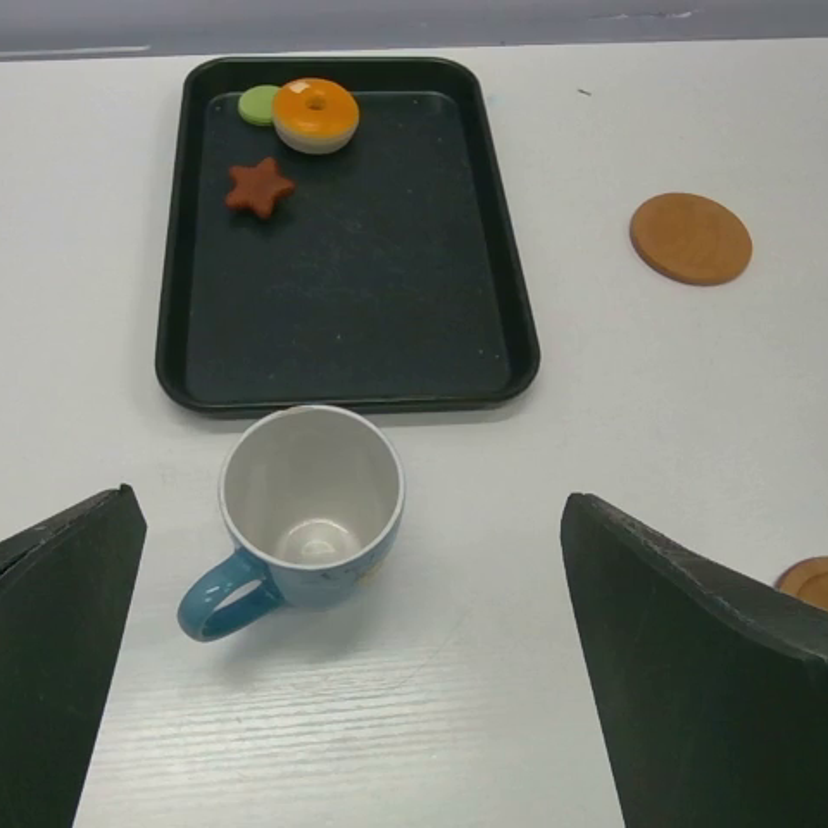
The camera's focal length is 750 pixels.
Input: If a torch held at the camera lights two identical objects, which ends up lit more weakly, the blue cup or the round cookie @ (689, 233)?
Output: The round cookie
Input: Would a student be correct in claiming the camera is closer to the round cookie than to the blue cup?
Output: No
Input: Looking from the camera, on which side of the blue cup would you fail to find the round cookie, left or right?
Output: Left
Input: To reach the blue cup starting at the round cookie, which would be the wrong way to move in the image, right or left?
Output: Right
